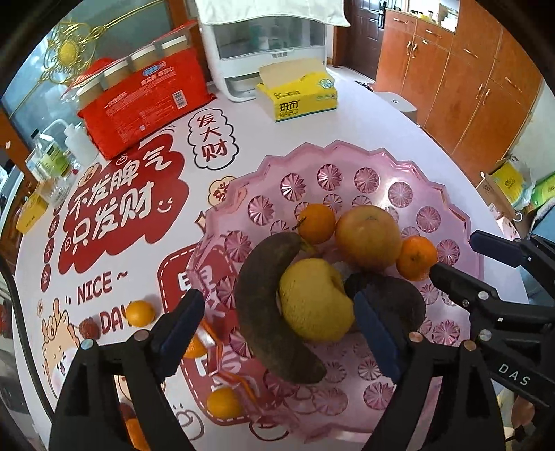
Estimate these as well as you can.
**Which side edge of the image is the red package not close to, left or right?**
right

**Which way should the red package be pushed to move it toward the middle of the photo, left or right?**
right

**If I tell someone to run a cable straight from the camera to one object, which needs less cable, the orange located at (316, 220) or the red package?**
the orange

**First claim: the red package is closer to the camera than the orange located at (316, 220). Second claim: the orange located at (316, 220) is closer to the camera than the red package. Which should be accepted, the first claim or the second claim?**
the second claim

